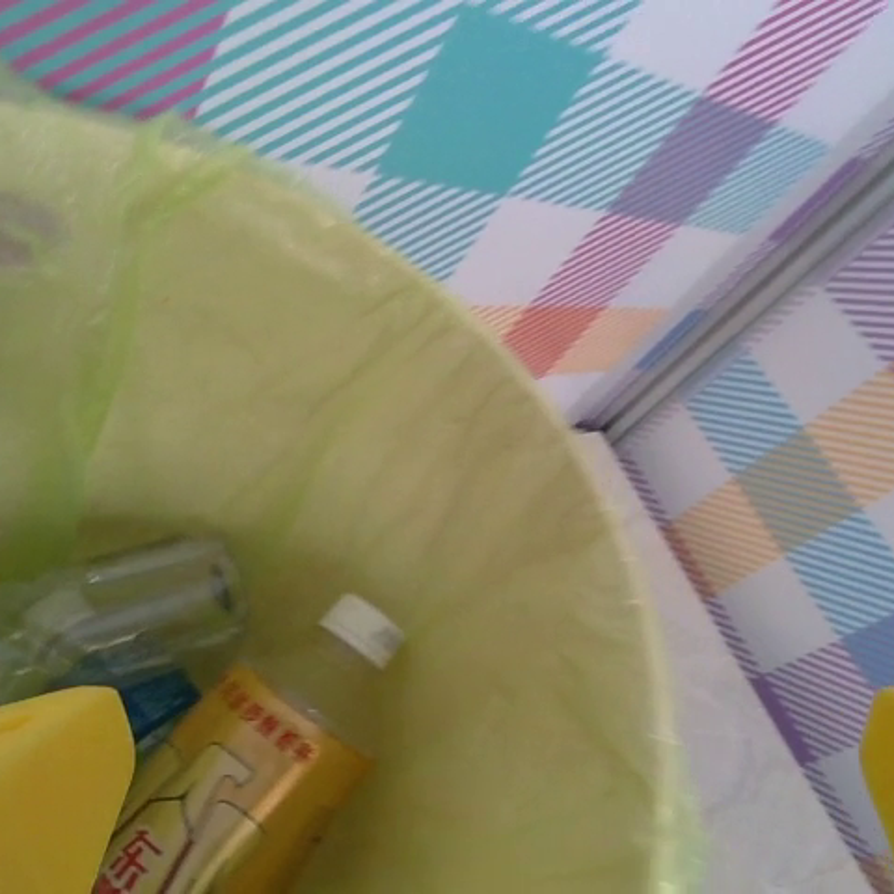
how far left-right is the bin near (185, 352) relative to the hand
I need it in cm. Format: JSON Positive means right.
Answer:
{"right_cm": -11.1}
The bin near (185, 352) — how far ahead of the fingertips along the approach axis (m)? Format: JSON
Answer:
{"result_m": 0.184}
